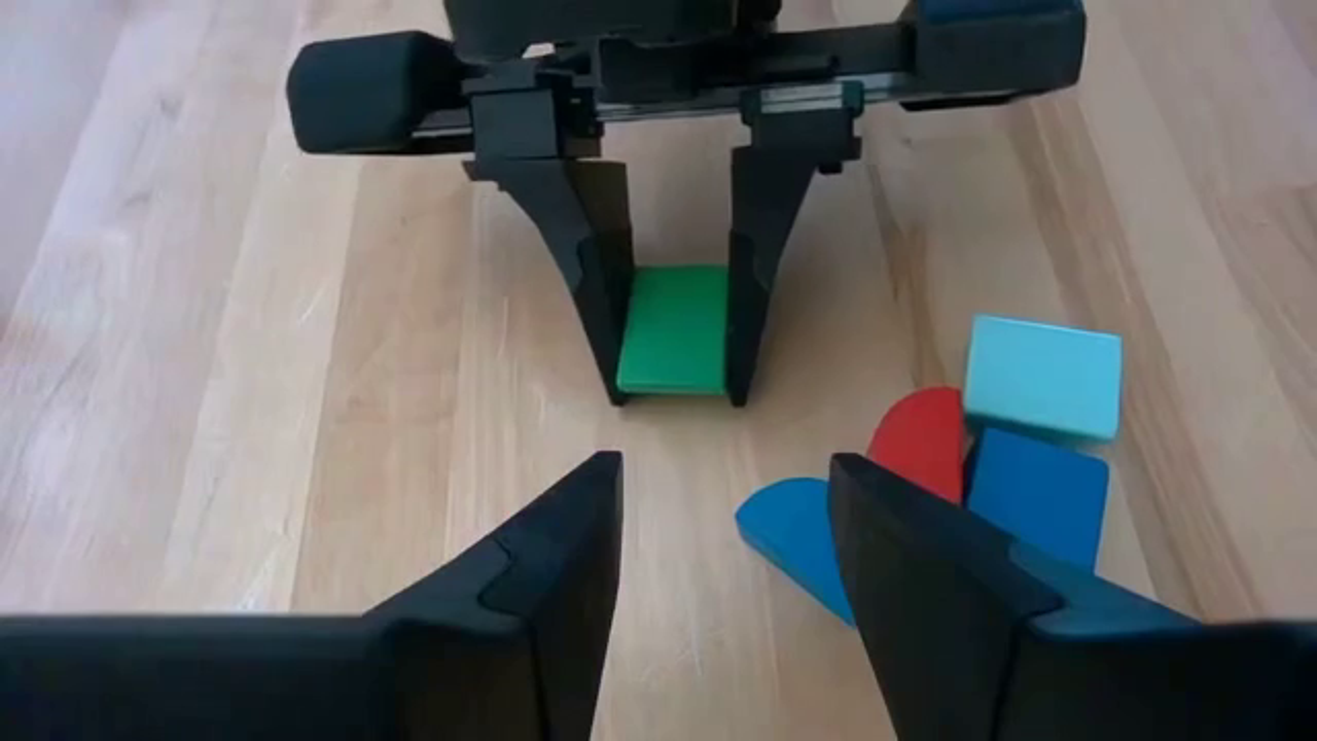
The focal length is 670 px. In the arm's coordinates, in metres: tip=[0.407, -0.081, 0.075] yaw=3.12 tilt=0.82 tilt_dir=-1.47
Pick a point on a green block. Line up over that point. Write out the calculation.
Green block: pixel (673, 348)
Where the gripper would land: (739, 576)
Offset right in the picture ≈ -0.014 m
Offset up in the picture ≈ 0.057 m
Picture right, in the arm's axes = (cos(yaw), sin(yaw)) = (cos(3.12), sin(3.12)) = (-1.000, 0.022)
Picture up, in the arm's axes = (-sin(yaw), cos(yaw)) = (-0.022, -1.000)
Move = offset right * picture right + offset up * picture up = -0.014 * (-1.000, 0.022) + 0.057 * (-0.022, -1.000) = (0.013, -0.057) m
New position = tip + move = (0.407, -0.081) + (0.013, -0.057) = (0.420, -0.138) m
Distance to move = sqrt(0.013^2 + (-0.057)^2) = 0.058 m
Lined up to begin with (within 0.02 m)? 0.058 >= 0.02, so no
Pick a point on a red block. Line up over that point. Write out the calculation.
Red block: pixel (916, 449)
Where the gripper would land: (739, 576)
Offset right in the picture ≈ 0.044 m
Offset up in the picture ≈ 0.022 m
Picture right, in the arm's axes = (cos(yaw), sin(yaw)) = (cos(3.12), sin(3.12)) = (-1.000, 0.022)
Picture up, in the arm's axes = (-sin(yaw), cos(yaw)) = (-0.022, -1.000)
Move = offset right * picture right + offset up * picture up = 0.044 * (-1.000, 0.022) + 0.022 * (-0.022, -1.000) = (-0.044, -0.021) m
New position = tip + move = (0.407, -0.081) + (-0.044, -0.021) = (0.363, -0.102) m
Distance to move = sqrt((-0.044)^2 + (-0.021)^2) = 0.049 m
Lined up to begin with (within 0.02 m)? 0.049 >= 0.02, so no
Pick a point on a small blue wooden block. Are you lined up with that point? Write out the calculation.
Small blue wooden block: pixel (1036, 482)
Where the gripper would land: (739, 576)
Offset right in the picture ≈ 0.071 m
Offset up in the picture ≈ 0.016 m
Picture right, in the arm's axes = (cos(yaw), sin(yaw)) = (cos(3.12), sin(3.12)) = (-1.000, 0.022)
Picture up, in the arm's axes = (-sin(yaw), cos(yaw)) = (-0.022, -1.000)
Move = offset right * picture right + offset up * picture up = 0.071 * (-1.000, 0.022) + 0.016 * (-0.022, -1.000) = (-0.071, -0.014) m
New position = tip + move = (0.407, -0.081) + (-0.071, -0.014) = (0.336, -0.095) m
Distance to move = sqrt((-0.071)^2 + (-0.014)^2) = 0.072 m
Lined up (within 0.02 m)? 0.072 >= 0.02, so no
